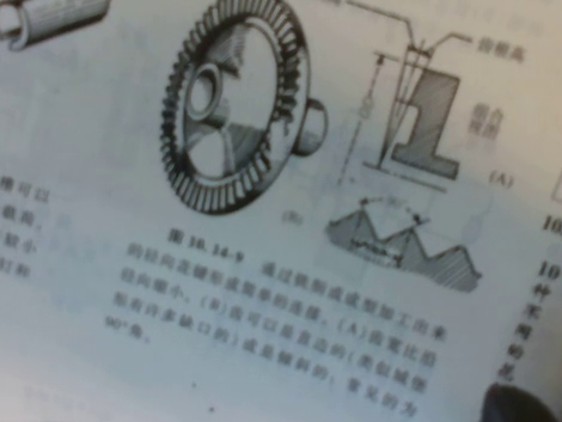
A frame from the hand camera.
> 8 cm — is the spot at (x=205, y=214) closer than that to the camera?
no
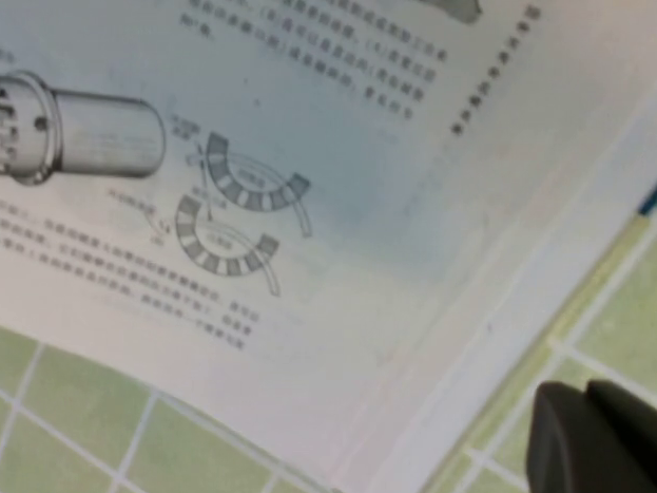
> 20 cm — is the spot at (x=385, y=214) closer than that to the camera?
yes
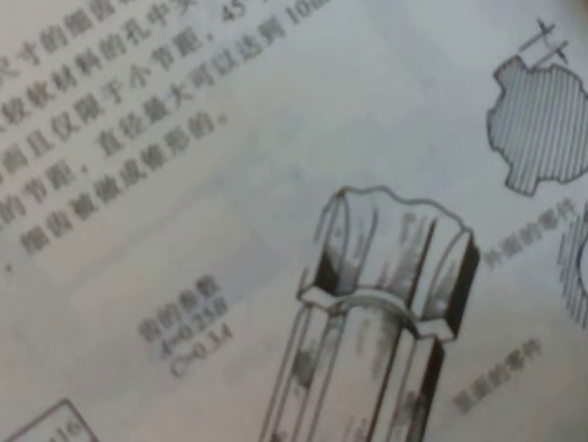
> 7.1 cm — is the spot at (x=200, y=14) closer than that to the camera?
no
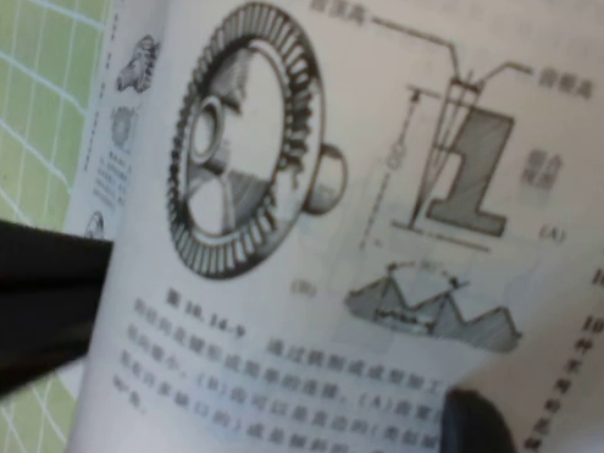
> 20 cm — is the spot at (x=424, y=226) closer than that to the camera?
yes
